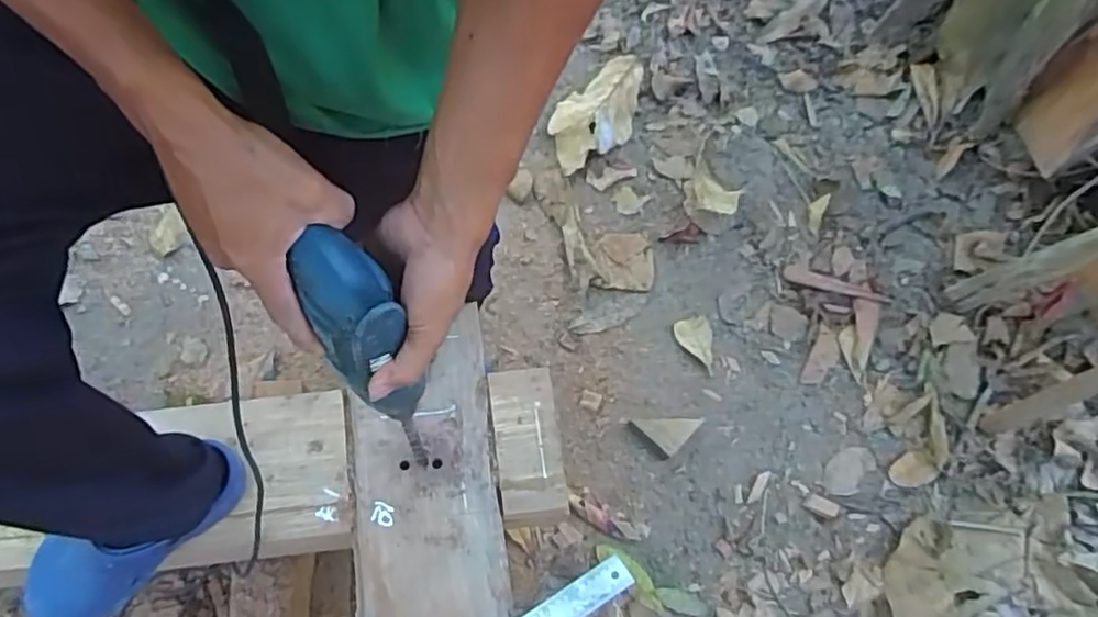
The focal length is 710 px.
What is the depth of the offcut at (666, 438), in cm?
120.5
